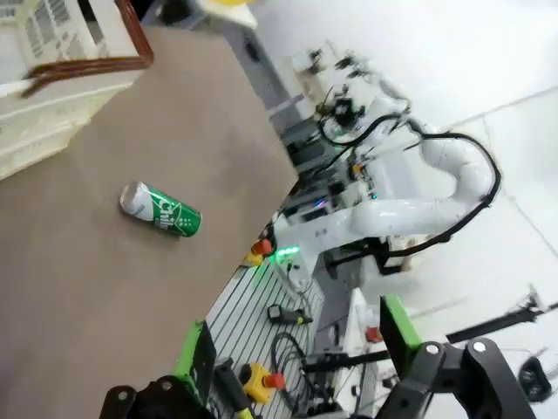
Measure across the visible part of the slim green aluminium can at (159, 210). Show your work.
True size ≈ 4.9 cm
Endpoints: (154, 224), (167, 195)
Size in the image = sqrt((167 - 154)^2 + (224 - 195)^2) = 32 px
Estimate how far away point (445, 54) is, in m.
3.355
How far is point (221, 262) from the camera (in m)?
0.618
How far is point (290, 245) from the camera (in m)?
1.080
